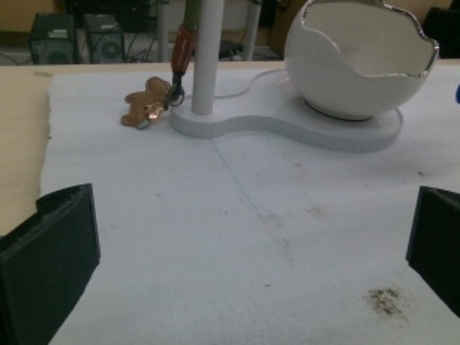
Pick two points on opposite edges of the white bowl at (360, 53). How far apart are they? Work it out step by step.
Real span ≈ 13.2 cm
Edges: (285, 60), (433, 60)
Span in pixels = 433 − 285 = 148 px
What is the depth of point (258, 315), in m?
0.168
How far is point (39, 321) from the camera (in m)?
0.063
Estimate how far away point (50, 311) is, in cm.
6.6
